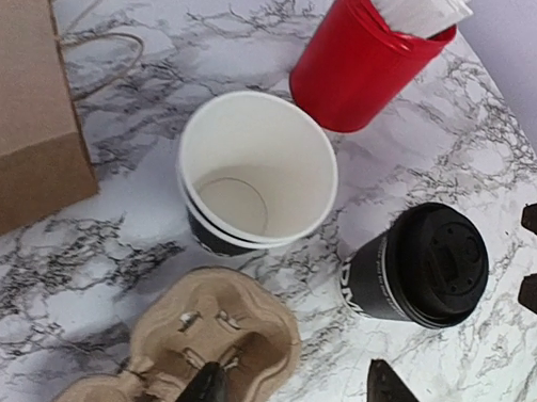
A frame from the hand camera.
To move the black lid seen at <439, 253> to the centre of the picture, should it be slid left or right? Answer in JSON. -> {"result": "left"}
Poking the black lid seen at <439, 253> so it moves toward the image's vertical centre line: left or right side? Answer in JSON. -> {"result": "right"}
